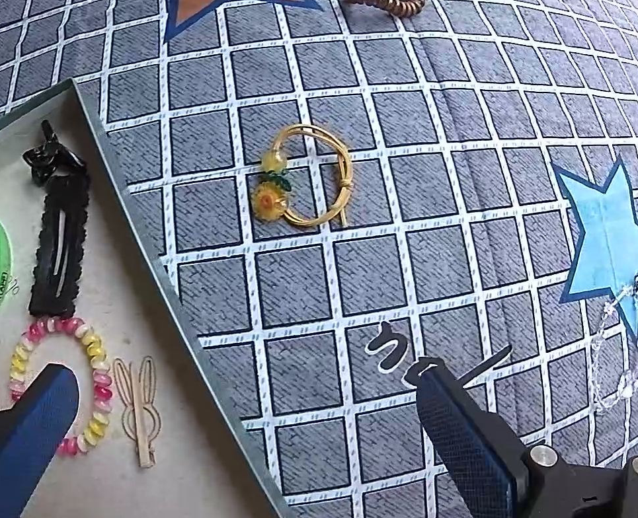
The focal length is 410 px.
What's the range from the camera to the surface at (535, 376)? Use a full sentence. The surface at (535, 376) is at a depth of 20.6 centimeters.
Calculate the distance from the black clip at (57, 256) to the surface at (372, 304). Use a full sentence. As the crow flies, the black clip at (57, 256) to the surface at (372, 304) is 16.7 centimeters.
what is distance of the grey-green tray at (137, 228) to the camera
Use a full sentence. The grey-green tray at (137, 228) lies at roughly 16.4 centimeters from the camera.
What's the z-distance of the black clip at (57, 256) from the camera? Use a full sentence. In camera coordinates, the black clip at (57, 256) has a depth of 18.2 centimeters.
